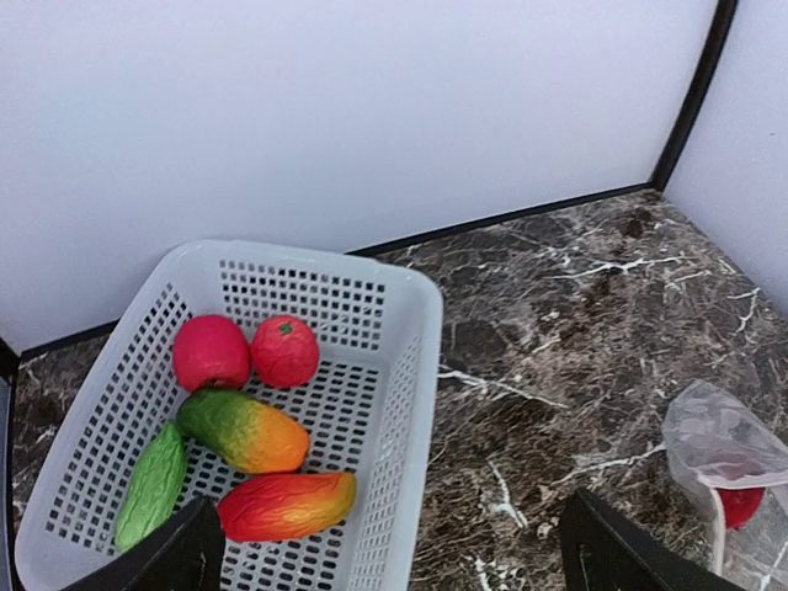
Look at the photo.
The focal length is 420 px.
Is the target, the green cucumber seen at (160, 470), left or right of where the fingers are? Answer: Left.
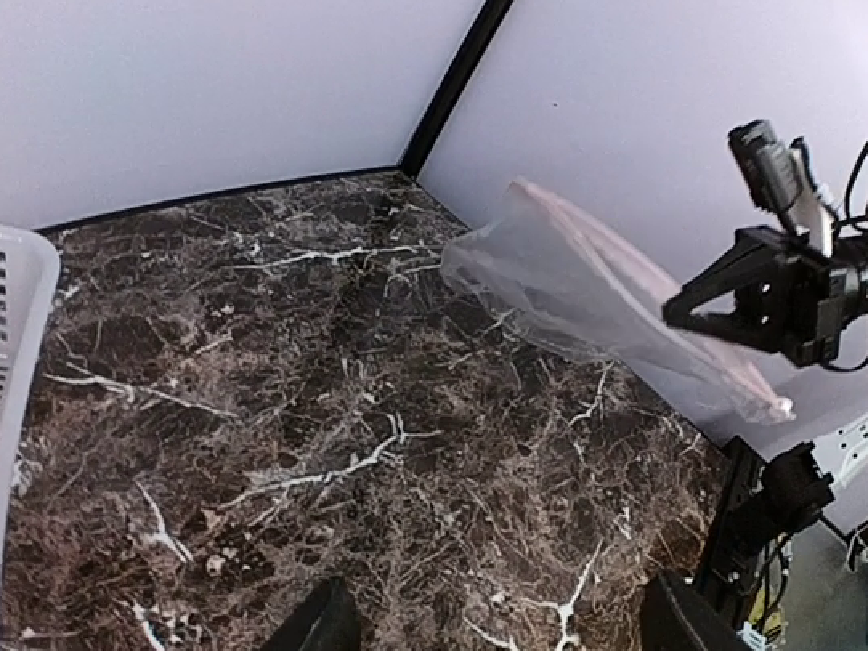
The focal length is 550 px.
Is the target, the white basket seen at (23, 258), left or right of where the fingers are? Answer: Left.
